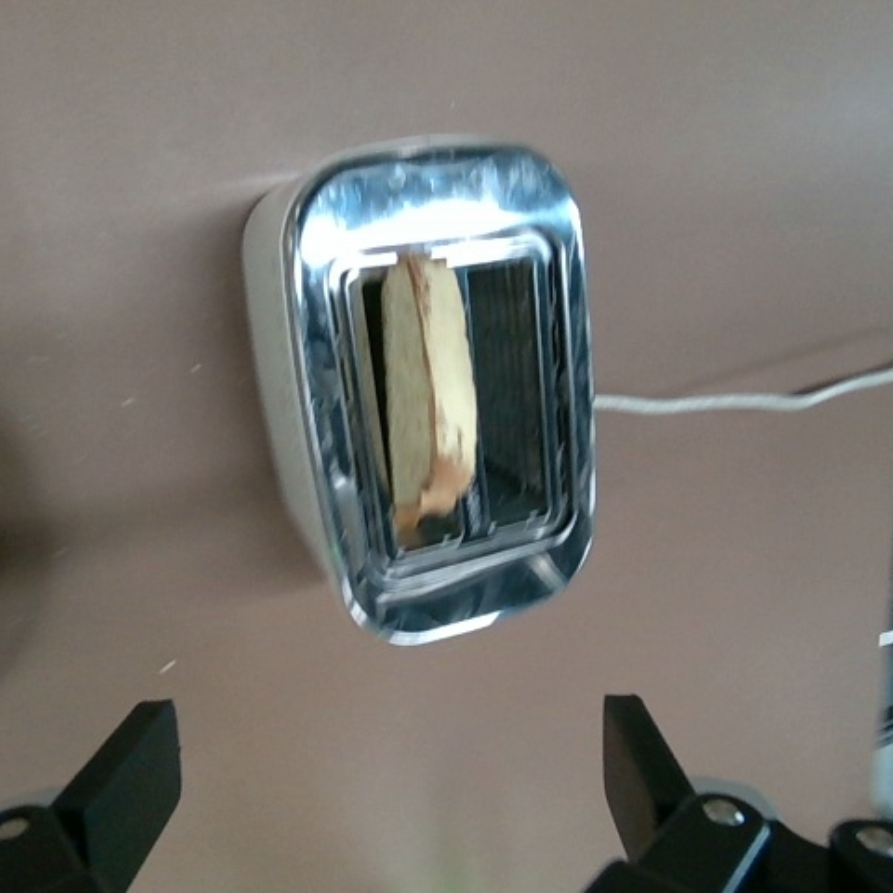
<question>What is the longest dimension of the bread located at (425, 333)? Round it.</question>
<answer>11 cm</answer>
<question>Depth of the toaster located at (482, 205) from the viewer? Round it.</question>
<answer>33 cm</answer>
